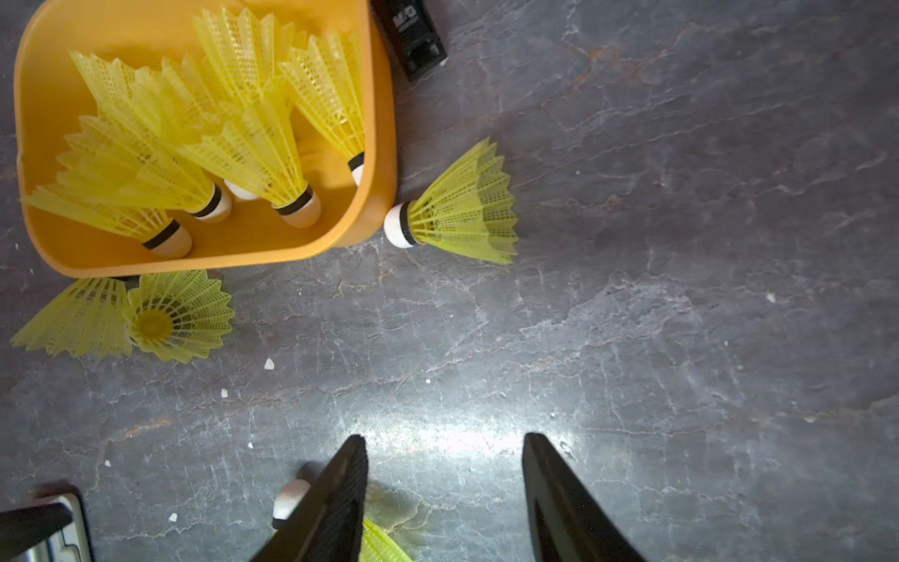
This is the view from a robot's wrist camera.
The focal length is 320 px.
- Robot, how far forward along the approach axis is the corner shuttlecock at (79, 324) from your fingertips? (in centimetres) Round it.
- 13 cm
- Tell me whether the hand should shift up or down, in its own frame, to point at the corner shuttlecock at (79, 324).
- down
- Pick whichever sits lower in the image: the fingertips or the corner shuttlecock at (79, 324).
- the fingertips
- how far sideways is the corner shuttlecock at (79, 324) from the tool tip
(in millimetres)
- 268 mm left
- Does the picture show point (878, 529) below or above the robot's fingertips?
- below
